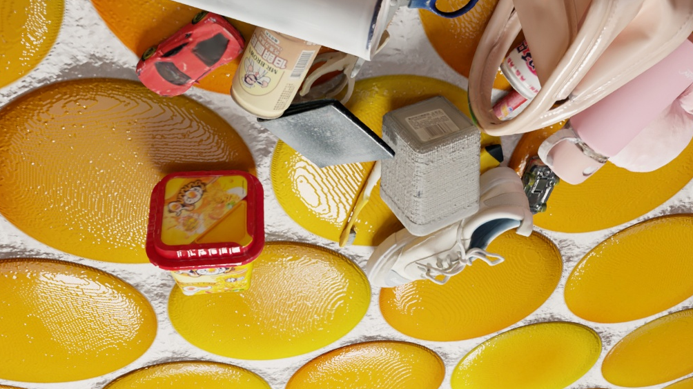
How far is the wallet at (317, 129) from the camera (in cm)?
64.7
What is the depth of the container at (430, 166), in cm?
68.0
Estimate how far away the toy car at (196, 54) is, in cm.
58.5
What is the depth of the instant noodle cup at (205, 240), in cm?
69.7
